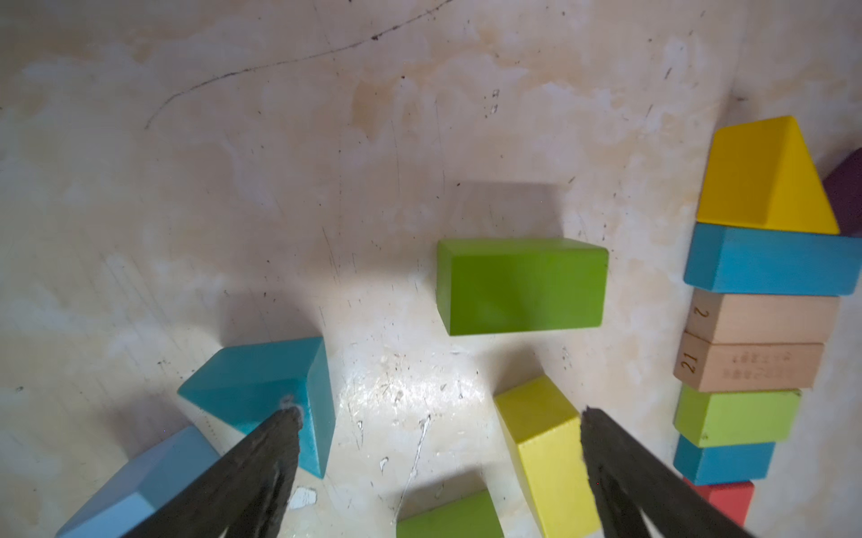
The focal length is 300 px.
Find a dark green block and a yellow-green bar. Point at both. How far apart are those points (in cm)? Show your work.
Dark green block: at (522, 286), depth ~ 10.9 cm
Yellow-green bar: at (745, 418), depth ~ 16.0 cm
Gap across the image ~ 15.3 cm
Depth gap = 16.0 - 10.9 = 5.1 cm
Distance = sqrt(gap across the image**2 + depth gap**2) = sqrt(15.3**2 + 5.1**2) = 16.1 cm
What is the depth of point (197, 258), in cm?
11.7
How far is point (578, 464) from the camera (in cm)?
12.8
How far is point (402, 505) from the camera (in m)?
0.153
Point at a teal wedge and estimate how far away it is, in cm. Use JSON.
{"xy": [261, 387], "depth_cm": 10.1}
